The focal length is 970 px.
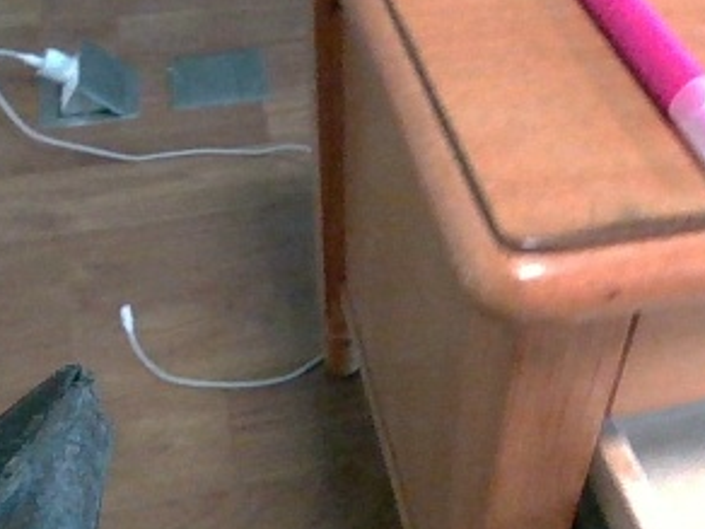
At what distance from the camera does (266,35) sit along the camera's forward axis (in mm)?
1370

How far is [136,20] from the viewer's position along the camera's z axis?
139.5cm

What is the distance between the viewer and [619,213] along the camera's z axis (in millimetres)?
257

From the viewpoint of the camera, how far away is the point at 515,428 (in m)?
0.314

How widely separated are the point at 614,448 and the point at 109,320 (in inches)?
27.05

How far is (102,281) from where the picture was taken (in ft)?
3.280

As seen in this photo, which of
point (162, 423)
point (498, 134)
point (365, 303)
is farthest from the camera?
point (162, 423)

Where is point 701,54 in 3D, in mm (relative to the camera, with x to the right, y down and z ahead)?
(118, -71, 317)

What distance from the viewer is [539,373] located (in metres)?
0.294

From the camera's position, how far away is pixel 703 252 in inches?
10.07

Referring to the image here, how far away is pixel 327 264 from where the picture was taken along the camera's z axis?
2.622 ft

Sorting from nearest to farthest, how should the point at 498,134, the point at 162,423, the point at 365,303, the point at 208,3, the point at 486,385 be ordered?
1. the point at 498,134
2. the point at 486,385
3. the point at 365,303
4. the point at 162,423
5. the point at 208,3

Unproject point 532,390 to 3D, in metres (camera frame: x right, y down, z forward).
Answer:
(0.056, 0.039, 0.300)

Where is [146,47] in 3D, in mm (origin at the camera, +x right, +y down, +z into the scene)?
(-286, -303, 1338)

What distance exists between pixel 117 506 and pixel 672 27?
0.634 metres

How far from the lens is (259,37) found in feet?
4.476

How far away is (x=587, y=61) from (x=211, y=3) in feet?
3.943

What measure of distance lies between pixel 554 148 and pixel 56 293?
0.798 meters

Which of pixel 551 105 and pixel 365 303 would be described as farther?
pixel 365 303

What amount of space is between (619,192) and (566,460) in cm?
11.3

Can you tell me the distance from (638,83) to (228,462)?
0.615 metres

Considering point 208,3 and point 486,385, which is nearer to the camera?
point 486,385
